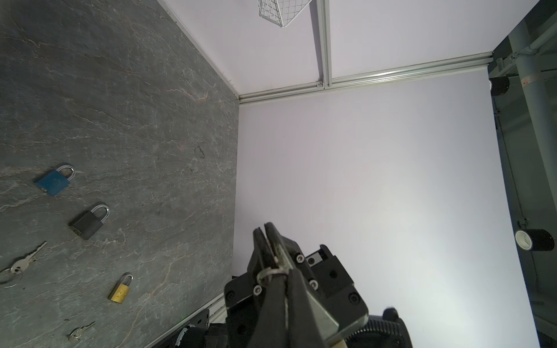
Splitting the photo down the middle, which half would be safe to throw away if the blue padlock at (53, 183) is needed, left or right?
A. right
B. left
A
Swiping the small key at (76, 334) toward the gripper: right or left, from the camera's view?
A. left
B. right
B
